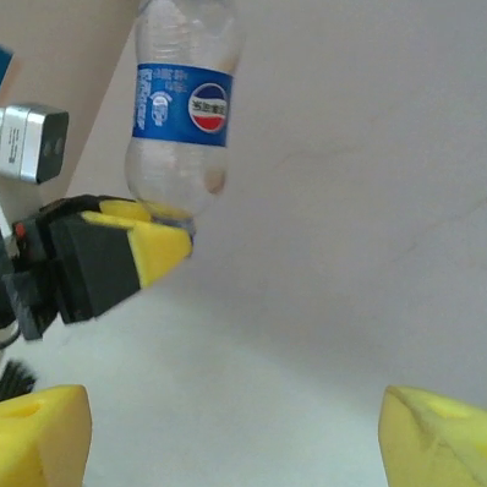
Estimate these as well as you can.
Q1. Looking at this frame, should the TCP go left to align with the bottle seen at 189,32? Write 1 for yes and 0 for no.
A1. 1

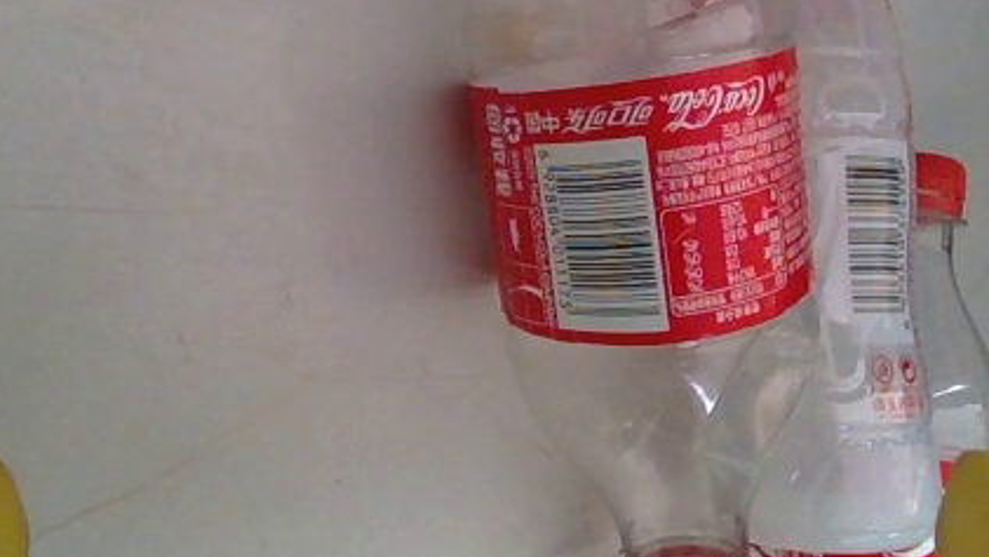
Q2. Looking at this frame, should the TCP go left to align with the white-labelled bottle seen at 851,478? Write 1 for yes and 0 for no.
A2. 0

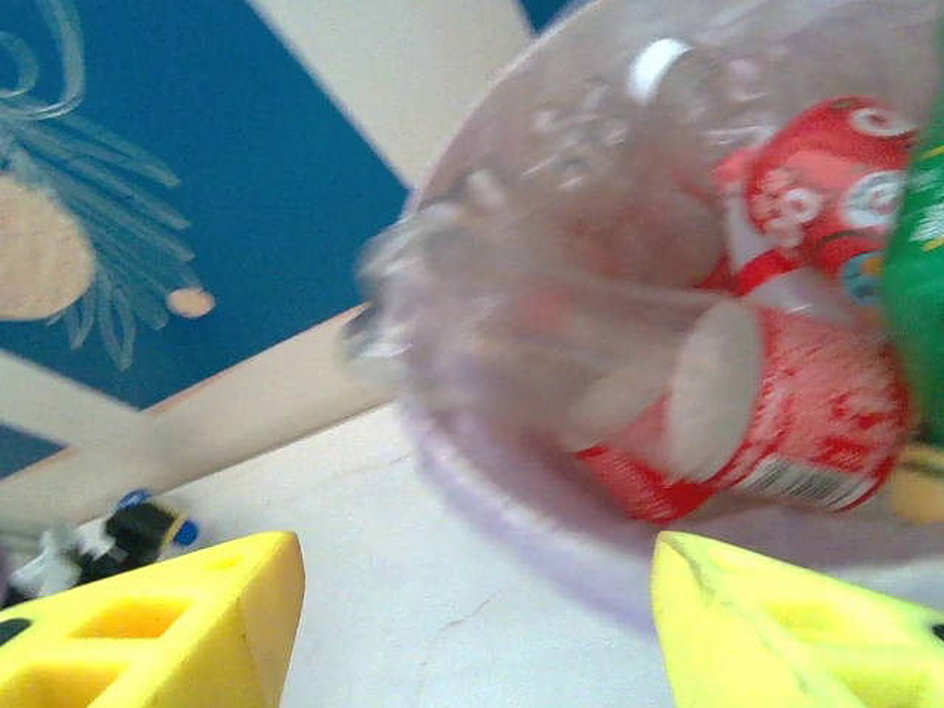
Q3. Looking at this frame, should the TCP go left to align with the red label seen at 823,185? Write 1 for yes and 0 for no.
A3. 0

